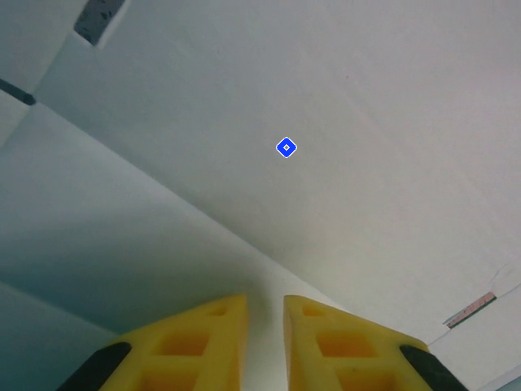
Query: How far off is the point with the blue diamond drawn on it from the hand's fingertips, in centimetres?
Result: Estimated at 4.8 centimeters.
